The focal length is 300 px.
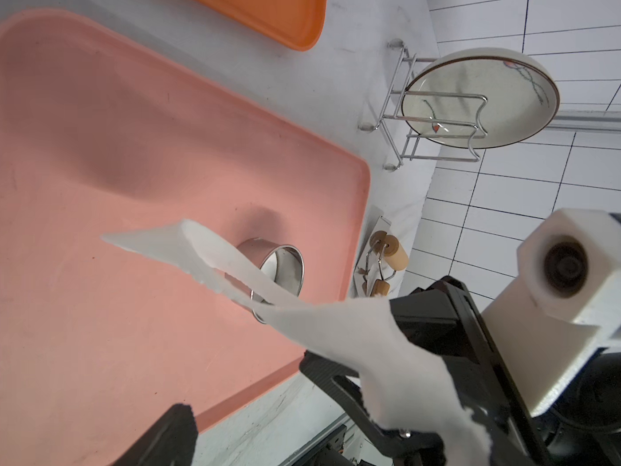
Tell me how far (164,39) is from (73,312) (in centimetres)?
16.3

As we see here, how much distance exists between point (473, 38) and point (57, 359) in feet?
2.334

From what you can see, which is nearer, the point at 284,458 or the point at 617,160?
the point at 284,458

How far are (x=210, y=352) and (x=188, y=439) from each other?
0.645ft

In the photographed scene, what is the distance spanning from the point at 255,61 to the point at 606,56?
2.063 ft

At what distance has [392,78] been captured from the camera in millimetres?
435

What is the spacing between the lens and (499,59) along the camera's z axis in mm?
309

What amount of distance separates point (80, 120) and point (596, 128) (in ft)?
2.997

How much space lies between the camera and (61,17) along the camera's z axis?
14.0cm

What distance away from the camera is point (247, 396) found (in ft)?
1.079

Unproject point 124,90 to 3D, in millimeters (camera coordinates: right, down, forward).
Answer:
(-107, -76, 169)

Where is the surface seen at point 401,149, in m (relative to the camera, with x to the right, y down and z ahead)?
(0.172, -0.147, 0.579)

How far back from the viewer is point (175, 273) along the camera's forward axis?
22.1 cm

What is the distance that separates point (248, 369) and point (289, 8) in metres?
0.332

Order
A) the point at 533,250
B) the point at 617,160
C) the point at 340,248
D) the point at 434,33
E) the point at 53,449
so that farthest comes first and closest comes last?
the point at 617,160
the point at 434,33
the point at 340,248
the point at 53,449
the point at 533,250

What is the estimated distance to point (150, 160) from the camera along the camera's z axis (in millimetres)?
189

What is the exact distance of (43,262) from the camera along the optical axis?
0.153 meters

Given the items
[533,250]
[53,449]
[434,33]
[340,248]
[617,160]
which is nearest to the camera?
[533,250]

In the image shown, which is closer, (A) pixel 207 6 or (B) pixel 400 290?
(A) pixel 207 6

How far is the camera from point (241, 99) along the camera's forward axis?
0.235 metres

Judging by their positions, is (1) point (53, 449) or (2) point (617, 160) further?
(2) point (617, 160)

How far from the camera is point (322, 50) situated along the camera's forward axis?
31.4cm

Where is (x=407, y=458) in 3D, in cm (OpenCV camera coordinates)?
(4.3, 9.5, 13.3)
